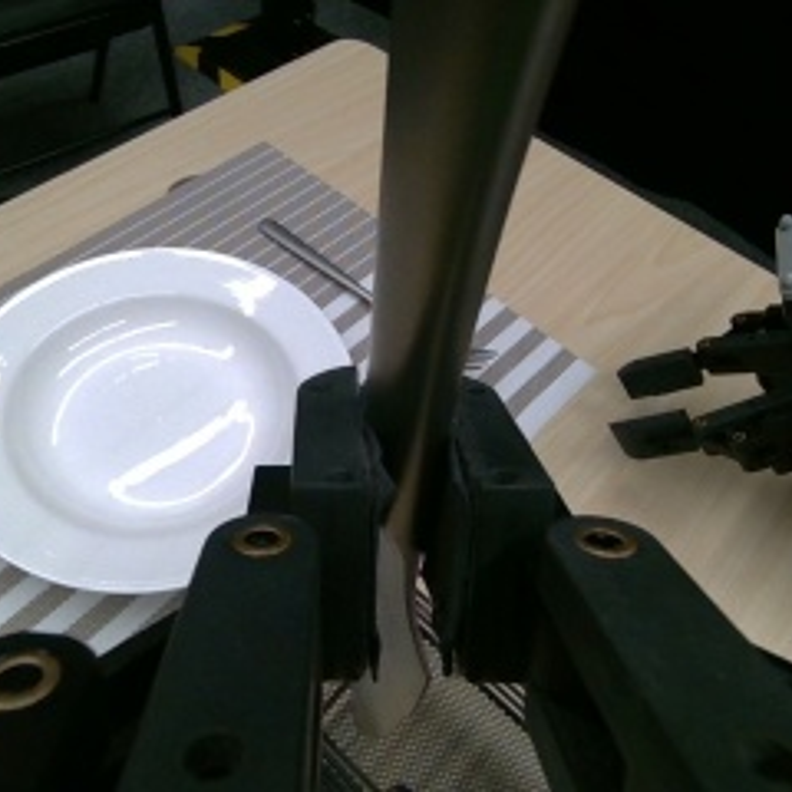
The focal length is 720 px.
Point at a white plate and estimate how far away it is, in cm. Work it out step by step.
Location: (117, 404)
Opposite edges: (1, 553), (242, 264)
Size in pixels = √((242 − 1)² + (553 − 264)²) = 376 px
Actual size ≈ 20.3 cm
Distance = focal length × actual size ÷ size in pixels = 720 × 20.3 ÷ 376 = 38.9 cm
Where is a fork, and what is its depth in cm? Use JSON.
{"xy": [288, 239], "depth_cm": 48.5}
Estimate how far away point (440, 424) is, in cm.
8.6
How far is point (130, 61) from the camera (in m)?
1.67
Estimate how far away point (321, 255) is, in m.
0.48
